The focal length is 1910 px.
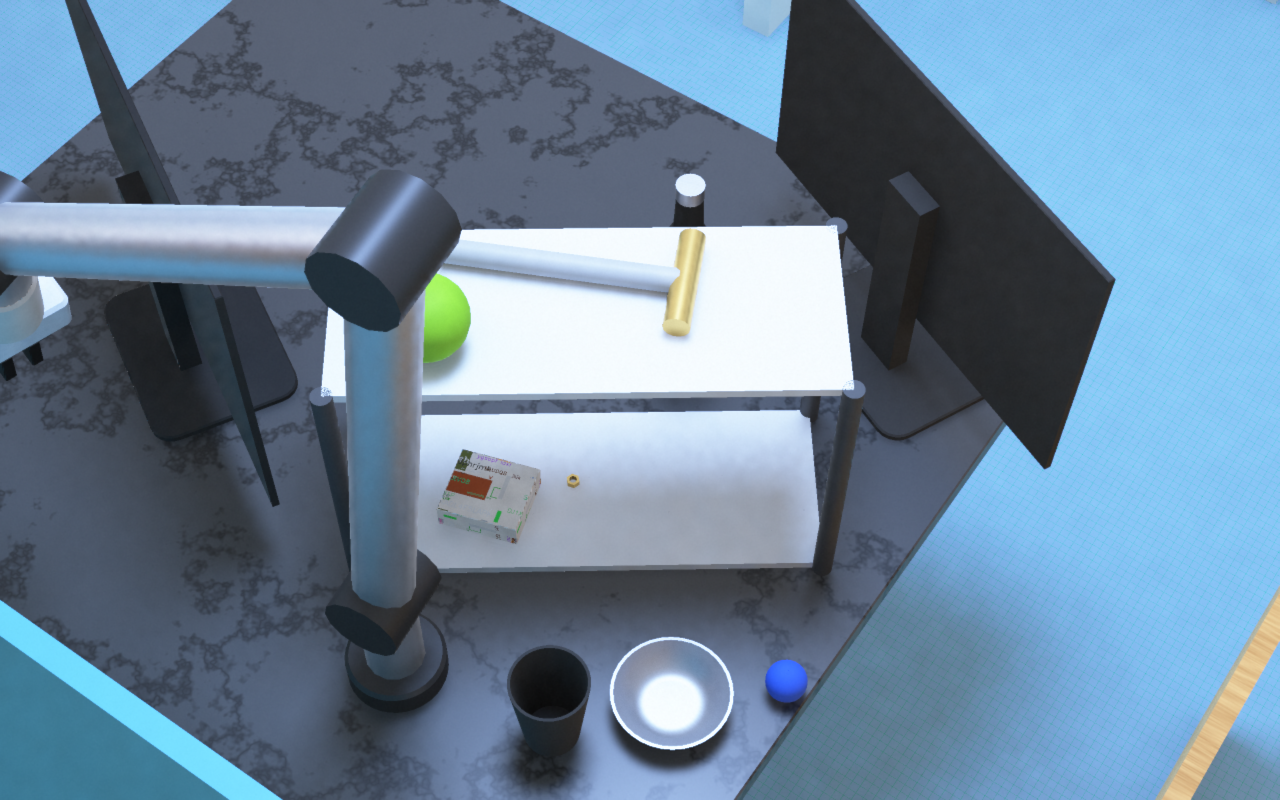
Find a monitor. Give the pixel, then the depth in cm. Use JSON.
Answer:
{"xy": [169, 334], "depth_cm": 209.1}

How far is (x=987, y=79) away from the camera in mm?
3439

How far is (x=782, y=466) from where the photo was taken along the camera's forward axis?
6.839ft

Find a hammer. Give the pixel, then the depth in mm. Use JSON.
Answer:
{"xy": [604, 271], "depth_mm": 1800}

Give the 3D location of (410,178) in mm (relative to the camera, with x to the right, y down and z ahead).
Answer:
(-161, -155, 1339)

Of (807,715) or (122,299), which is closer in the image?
(122,299)

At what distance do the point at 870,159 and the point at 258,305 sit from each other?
2.362 ft

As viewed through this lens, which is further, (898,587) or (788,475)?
(898,587)

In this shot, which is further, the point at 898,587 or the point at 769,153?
the point at 898,587

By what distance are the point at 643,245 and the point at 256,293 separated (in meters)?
0.577

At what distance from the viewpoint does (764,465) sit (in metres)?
2.085

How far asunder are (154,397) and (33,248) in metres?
0.627

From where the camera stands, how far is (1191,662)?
2779mm

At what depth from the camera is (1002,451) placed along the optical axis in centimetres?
298.4

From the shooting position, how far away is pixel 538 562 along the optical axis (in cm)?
201.3

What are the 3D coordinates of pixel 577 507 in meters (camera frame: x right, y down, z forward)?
(-0.067, 0.115, 2.052)

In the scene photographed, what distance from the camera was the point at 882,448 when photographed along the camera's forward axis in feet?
6.927

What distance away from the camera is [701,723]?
1913mm

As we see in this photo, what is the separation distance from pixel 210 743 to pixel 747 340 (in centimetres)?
67.1
